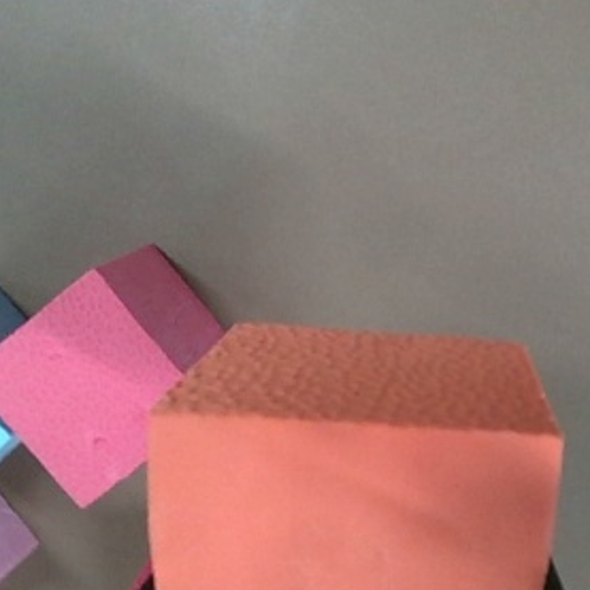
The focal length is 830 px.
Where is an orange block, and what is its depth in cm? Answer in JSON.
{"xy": [354, 484], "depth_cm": 11.4}
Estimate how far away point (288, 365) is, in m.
0.14
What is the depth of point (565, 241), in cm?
31.5
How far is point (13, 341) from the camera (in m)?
0.27
